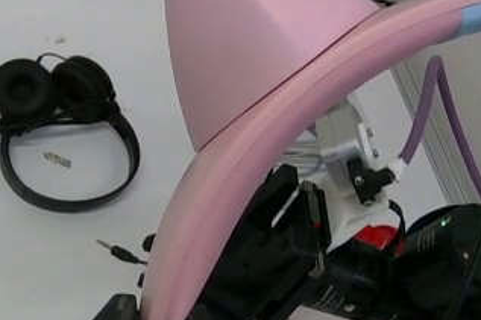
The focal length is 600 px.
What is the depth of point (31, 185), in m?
0.62
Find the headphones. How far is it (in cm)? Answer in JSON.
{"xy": [32, 96], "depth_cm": 61.5}
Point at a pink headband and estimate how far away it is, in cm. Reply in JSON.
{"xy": [275, 38], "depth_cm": 11.4}
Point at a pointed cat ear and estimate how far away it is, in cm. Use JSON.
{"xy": [254, 11], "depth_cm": 11.6}
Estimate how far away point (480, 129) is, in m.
0.90
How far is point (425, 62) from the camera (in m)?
0.98
